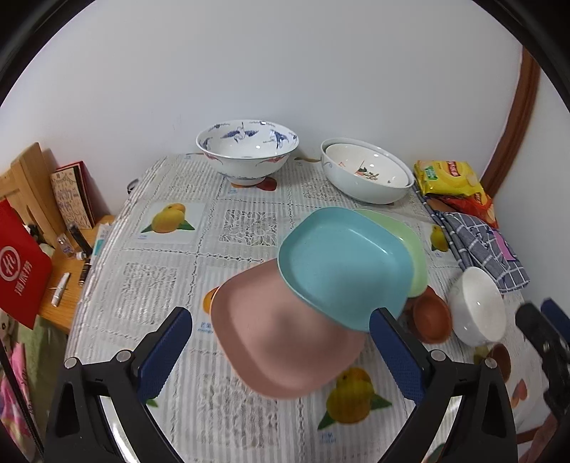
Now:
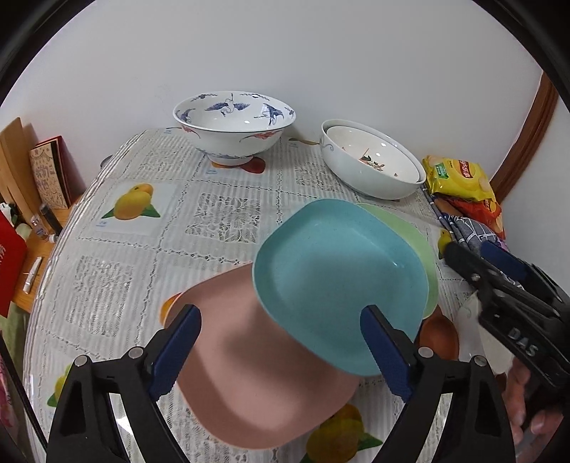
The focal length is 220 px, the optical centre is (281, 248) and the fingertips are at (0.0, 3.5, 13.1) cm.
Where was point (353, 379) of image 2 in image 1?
[360, 336]
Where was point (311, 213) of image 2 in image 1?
[317, 219]
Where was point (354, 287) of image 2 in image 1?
[355, 274]
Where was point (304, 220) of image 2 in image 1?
[312, 225]
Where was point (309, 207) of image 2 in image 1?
[315, 214]
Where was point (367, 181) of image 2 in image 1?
[363, 191]
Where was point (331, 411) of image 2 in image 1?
[343, 366]
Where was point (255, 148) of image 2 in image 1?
[268, 170]
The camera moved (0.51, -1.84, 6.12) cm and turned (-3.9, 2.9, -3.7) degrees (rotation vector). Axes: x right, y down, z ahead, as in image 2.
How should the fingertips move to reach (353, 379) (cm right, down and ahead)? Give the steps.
In image 1: (360, 336)
Lens distortion: too large to triangulate
Depth by eye ≈ 14.5 cm
Right of the camera ≈ 5.8 cm
Down from the camera ≈ 10.4 cm
From the fingertips = (right, down, depth) - fingertips = (5.8, 10.4, 14.5) - (0.0, 3.5, 13.1) = (5.8, 6.9, 1.4) cm
Between the fingers? no
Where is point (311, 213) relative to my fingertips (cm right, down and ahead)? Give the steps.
In image 1: (317, 219)
Lens distortion: small
Corrected for the turn = (317, 219) rotated by (3.9, -2.9, 3.7) degrees = (308, 206)
Shift in y = 206 - 213 = -7 px, too small to triangulate
Depth by eye ≈ 19.6 cm
Right of the camera = (x - centre x) · depth / focal length = (311 - 281) · 19.6 / 220 = 2.7 cm
Down from the camera = (y - centre y) · depth / focal length = (213 - 248) · 19.6 / 220 = -3.1 cm
From the fingertips = (right, down, depth) - fingertips = (2.7, -3.1, 19.6) - (0.0, 3.5, 13.1) = (2.7, -6.6, 6.5) cm
Between the fingers? no
